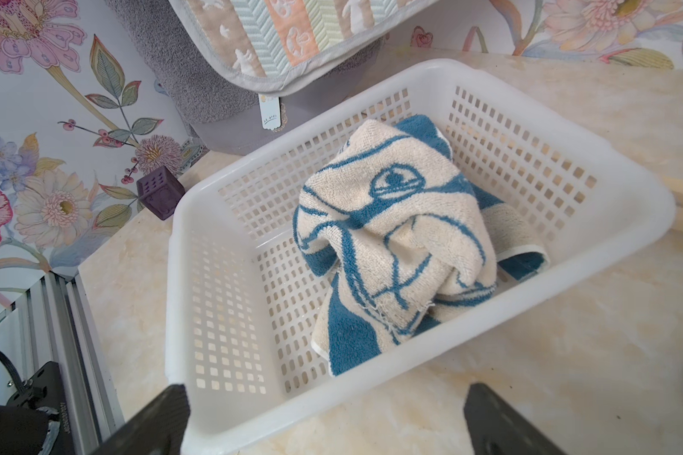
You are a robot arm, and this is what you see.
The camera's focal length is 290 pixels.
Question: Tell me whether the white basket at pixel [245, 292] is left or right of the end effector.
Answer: Left.

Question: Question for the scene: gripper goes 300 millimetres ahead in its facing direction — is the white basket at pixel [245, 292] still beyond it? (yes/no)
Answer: No.

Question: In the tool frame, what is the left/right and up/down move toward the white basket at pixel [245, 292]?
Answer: Left: 96 millimetres, then down: 109 millimetres.

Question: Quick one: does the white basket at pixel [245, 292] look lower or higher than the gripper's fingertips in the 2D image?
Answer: Higher.

